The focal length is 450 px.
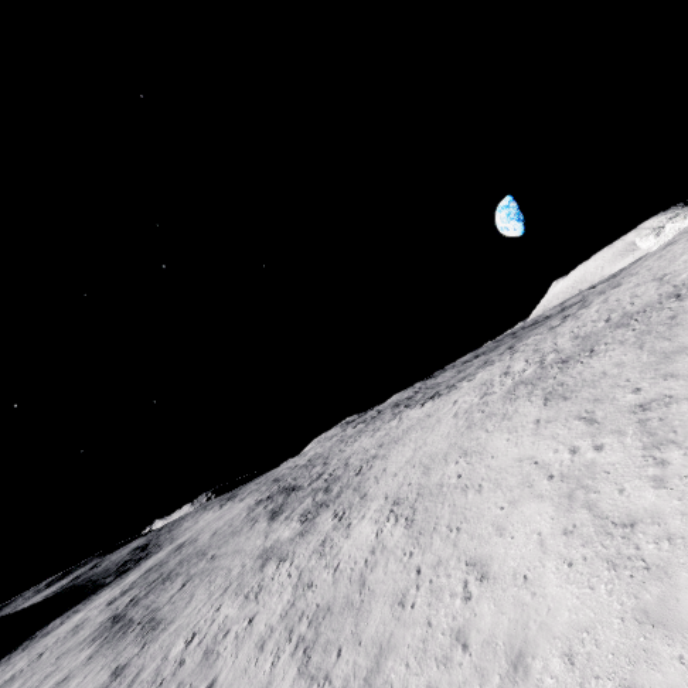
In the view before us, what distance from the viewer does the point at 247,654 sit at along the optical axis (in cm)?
1608

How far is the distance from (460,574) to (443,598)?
2.41 feet

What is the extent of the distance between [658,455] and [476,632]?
5.23m

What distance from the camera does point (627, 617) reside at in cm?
685

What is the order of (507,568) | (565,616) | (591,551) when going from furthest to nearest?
1. (507,568)
2. (591,551)
3. (565,616)

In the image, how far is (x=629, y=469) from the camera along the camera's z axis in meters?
9.75

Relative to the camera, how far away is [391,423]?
48.9 m

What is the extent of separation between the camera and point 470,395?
30.4 metres

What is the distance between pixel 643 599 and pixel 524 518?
4.41 m

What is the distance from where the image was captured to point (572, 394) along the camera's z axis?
15816 mm

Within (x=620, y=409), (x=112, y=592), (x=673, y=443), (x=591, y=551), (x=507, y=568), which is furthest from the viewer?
(x=112, y=592)

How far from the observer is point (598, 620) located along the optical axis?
7198 mm

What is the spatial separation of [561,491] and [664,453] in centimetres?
257

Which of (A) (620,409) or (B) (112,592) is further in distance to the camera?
(B) (112,592)

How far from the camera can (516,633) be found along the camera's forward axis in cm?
828

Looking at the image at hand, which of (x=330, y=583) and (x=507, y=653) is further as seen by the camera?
(x=330, y=583)

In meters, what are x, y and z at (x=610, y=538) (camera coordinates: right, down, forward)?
(5.02, 3.68, 8.50)

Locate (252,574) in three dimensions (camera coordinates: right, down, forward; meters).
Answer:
(-5.06, 12.81, 24.94)

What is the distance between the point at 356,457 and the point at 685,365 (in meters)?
30.9

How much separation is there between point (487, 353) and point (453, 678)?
68987mm

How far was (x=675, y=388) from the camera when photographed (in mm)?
10989

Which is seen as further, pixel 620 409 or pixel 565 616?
pixel 620 409

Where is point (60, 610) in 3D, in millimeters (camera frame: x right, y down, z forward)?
(-42012, 39674, 66466)
